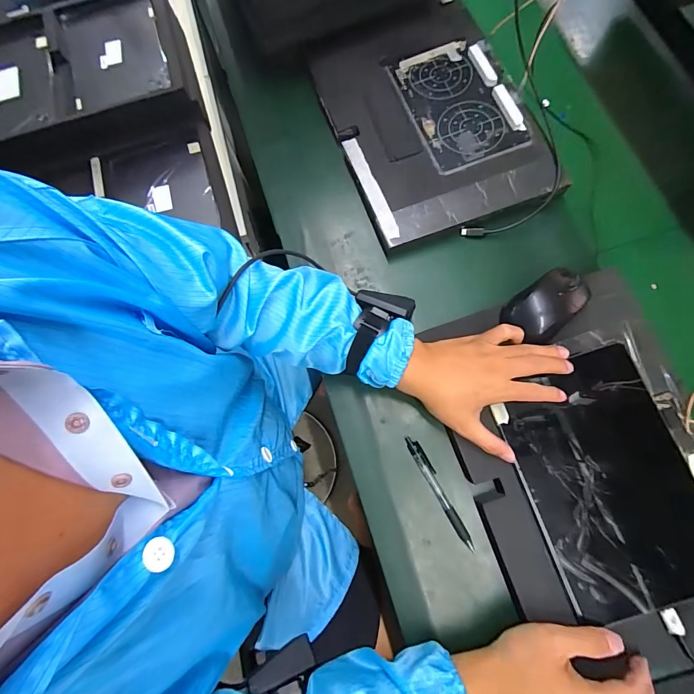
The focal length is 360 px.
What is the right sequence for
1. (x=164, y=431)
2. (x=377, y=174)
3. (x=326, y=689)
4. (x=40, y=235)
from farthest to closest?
(x=377, y=174), (x=326, y=689), (x=164, y=431), (x=40, y=235)

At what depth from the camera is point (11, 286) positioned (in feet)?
0.621

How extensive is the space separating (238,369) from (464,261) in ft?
1.102

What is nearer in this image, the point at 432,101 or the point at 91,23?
the point at 432,101

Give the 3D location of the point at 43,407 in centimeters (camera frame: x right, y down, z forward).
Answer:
(-15.7, 3.2, 18.7)

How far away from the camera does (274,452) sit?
1.473ft

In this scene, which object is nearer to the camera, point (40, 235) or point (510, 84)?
point (40, 235)

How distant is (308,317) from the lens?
0.383 m

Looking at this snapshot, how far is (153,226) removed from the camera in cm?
32.1

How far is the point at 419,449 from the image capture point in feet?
1.418

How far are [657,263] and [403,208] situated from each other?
13.72 inches

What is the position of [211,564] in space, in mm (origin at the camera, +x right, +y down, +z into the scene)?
(-111, 179, 298)

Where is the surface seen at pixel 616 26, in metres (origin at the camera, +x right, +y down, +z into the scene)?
(0.452, -0.538, 0.609)

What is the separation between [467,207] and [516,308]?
0.497 ft

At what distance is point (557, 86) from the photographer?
0.542 m

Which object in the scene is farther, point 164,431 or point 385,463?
point 385,463

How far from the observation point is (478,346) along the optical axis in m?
0.402

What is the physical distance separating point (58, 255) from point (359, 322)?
264mm

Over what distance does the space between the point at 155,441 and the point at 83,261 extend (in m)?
0.129

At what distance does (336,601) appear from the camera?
550mm

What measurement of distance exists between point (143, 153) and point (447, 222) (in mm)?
576

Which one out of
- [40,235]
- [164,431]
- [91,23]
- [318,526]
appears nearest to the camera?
[40,235]

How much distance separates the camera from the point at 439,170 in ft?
1.622
